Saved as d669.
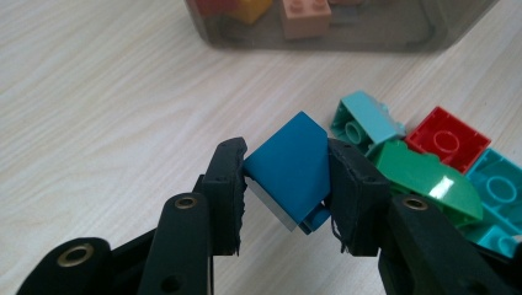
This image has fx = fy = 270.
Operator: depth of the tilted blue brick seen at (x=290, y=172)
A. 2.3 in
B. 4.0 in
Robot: B
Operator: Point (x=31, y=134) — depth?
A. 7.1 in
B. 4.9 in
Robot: A
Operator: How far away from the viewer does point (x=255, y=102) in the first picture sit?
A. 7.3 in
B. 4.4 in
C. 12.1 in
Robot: A
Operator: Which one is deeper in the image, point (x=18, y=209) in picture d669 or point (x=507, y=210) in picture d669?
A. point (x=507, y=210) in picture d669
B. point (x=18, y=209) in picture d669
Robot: B
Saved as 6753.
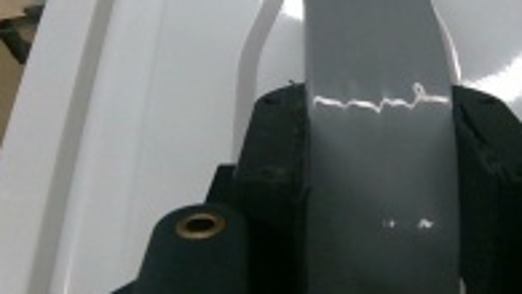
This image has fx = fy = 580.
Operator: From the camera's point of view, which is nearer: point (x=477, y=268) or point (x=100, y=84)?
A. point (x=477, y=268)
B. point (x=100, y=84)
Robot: A
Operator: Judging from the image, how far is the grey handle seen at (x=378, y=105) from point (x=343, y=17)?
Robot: 0.7 in
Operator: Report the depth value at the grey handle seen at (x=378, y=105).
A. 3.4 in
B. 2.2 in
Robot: A
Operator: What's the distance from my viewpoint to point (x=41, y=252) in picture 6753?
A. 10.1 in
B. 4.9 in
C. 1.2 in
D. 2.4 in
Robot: B
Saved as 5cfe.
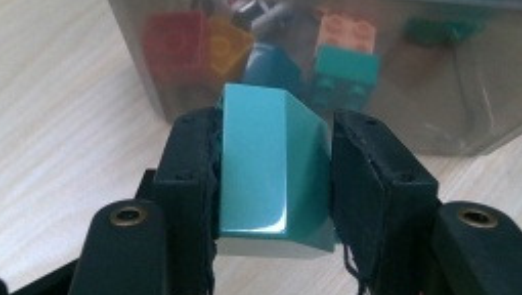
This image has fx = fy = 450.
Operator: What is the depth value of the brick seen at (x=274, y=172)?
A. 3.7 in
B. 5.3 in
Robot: A
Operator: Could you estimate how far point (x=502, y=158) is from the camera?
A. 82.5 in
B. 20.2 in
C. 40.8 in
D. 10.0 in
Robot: D
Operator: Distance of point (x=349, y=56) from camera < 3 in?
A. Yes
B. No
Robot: B
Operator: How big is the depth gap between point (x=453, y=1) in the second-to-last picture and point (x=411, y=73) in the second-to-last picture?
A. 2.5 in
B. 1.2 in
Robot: A
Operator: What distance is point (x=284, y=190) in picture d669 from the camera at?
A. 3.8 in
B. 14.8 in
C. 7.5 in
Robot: A
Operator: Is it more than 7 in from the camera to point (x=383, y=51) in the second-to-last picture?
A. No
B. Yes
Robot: A
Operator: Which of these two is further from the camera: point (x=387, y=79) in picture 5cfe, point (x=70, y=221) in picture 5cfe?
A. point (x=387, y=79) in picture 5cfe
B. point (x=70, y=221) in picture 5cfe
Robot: B
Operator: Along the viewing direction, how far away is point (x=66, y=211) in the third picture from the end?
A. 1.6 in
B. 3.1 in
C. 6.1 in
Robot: C
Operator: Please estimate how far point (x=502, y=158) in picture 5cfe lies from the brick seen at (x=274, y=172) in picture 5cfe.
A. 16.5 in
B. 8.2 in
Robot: B
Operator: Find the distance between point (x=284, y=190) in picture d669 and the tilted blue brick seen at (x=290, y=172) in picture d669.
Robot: 0.3 in
